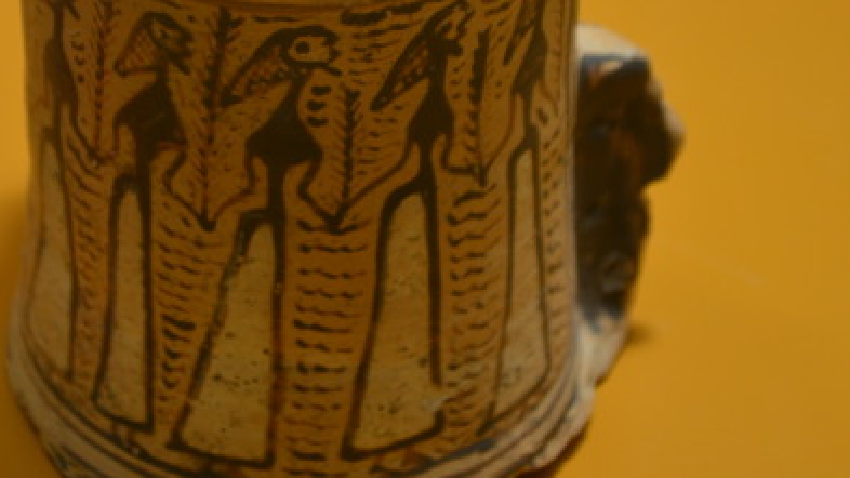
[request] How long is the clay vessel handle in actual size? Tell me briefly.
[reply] That's around 51 mm.
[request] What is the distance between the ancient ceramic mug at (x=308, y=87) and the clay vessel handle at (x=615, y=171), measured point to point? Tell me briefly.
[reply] roughly 91 mm
